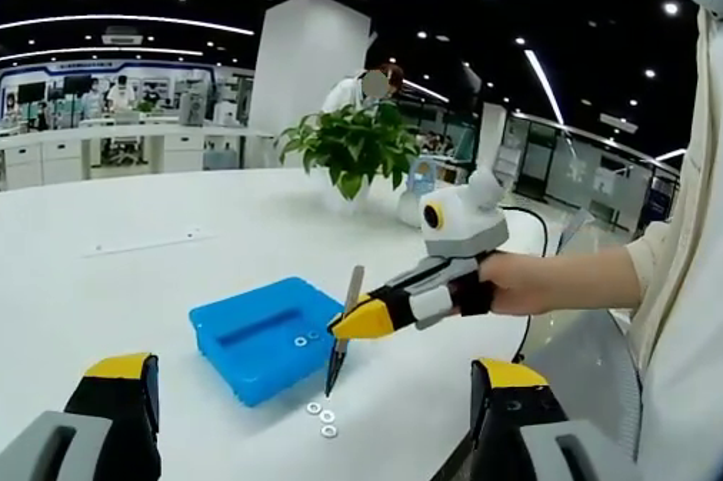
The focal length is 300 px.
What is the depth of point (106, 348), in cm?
26.5
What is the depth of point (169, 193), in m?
0.819
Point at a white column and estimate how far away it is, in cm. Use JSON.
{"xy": [312, 37], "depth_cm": 274.3}
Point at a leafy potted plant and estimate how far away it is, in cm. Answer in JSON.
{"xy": [360, 144], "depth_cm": 71.7}
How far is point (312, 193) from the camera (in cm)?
101.6
